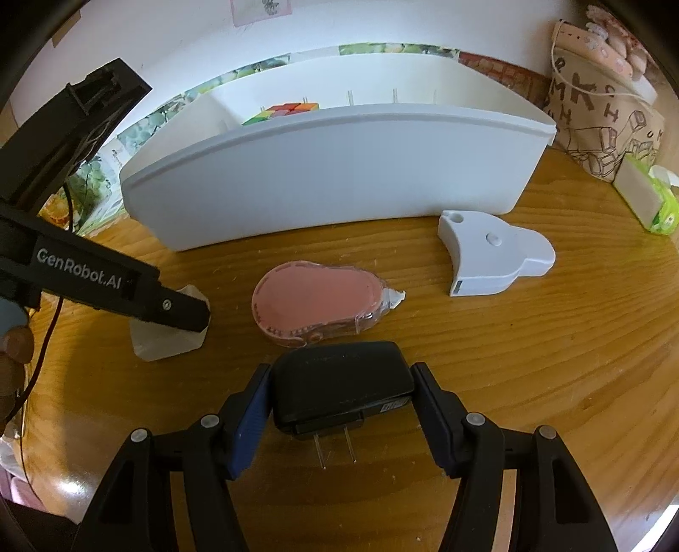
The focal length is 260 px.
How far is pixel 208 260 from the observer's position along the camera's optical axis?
0.591 ft

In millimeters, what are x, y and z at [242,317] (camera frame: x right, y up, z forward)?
(-62, -10, 152)

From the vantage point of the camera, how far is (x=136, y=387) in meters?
0.134

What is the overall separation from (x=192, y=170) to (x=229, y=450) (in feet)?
0.465

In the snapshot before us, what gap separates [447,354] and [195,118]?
0.342 meters

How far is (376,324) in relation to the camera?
140 millimetres

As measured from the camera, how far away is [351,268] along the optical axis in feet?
0.464

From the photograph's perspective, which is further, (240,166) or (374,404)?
(240,166)

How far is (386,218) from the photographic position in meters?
0.174

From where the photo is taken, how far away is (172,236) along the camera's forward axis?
167 mm

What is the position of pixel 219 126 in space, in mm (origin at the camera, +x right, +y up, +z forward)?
(-167, 232, 265)

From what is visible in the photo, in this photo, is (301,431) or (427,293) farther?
(427,293)

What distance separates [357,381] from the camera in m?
0.097

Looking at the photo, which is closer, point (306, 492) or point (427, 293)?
point (306, 492)

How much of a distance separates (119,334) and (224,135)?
0.583 feet

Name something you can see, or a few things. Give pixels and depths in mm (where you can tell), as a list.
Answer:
- black plug adapter (339, 387): 96 mm
- patterned bag (602, 106)
- tissue pack (649, 199)
- bin (331, 178): 140 mm
- pink correction tape (314, 304): 133 mm

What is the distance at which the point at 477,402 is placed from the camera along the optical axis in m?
0.112
